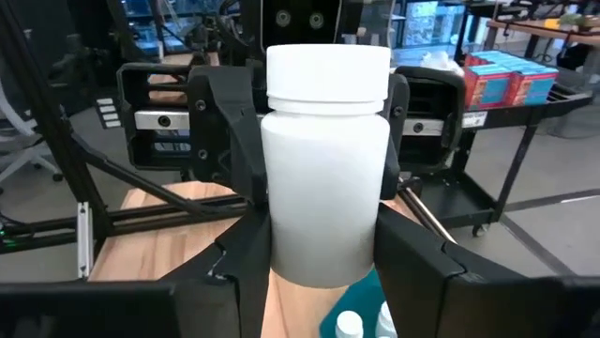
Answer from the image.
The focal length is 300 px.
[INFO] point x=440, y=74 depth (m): 0.17
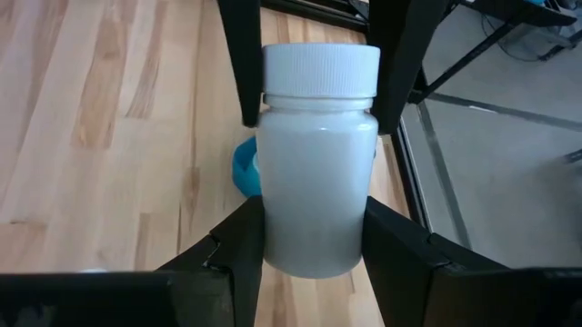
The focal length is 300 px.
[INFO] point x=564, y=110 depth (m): 2.70
